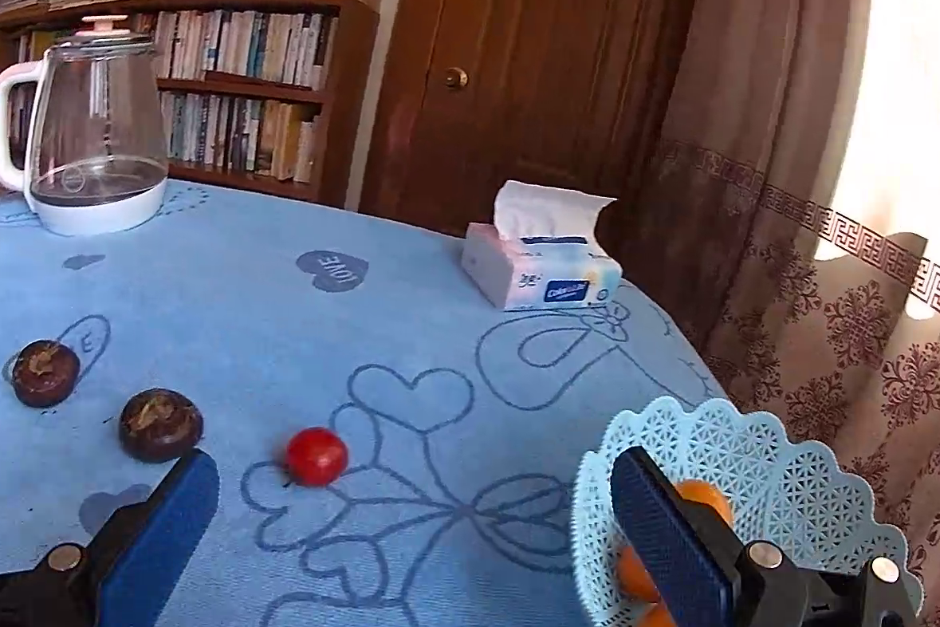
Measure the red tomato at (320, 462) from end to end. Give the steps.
Physical size ≈ 2.7 cm
Edges: (296, 433), (335, 479)
Apparent size = sqrt((335 - 296)^2 + (479 - 433)^2) = 60 px
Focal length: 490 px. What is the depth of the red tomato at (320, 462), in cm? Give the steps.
Depth = focal length * physical size / apparent size = 490 * 2.7 / 60 = 22.1 cm
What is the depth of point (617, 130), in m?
1.227
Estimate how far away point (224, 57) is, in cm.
118.8
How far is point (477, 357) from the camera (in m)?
0.335
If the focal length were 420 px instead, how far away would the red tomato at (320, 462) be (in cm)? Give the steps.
Depth = focal length * physical size / apparent size = 420 * 2.7 / 60 = 18.9 cm
